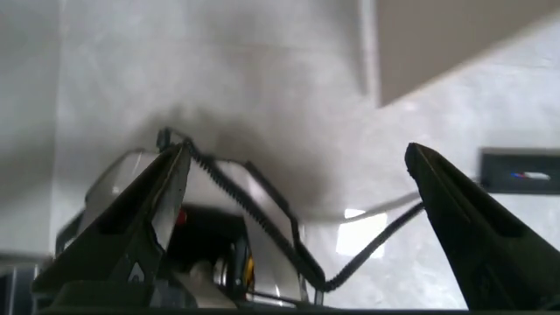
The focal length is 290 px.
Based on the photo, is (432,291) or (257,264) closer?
(257,264)

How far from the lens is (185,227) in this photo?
0.546 metres

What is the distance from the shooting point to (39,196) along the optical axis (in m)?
0.795

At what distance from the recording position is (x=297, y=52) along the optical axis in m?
0.745

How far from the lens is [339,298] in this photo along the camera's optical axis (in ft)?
2.543

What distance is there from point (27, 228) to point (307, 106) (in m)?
0.823

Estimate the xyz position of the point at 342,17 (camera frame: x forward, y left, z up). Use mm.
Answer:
(727, -164, 352)

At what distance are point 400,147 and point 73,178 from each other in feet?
3.039

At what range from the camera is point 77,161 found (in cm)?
83.7

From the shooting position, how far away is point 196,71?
0.778 meters

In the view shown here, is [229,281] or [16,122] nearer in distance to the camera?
[229,281]

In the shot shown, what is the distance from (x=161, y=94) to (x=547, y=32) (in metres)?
0.973

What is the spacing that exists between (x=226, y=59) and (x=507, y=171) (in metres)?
0.741

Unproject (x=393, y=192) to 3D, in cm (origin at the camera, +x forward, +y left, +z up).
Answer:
(73.6, -29.6, -9.1)

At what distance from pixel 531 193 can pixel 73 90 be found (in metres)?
1.220

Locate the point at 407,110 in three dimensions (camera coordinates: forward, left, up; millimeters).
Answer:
(721, -325, 116)

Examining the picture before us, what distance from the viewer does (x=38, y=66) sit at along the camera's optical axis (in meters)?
0.760

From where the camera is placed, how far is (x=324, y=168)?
2.477 ft

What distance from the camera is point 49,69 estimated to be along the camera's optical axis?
2.579 feet

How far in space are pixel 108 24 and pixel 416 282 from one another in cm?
109.7
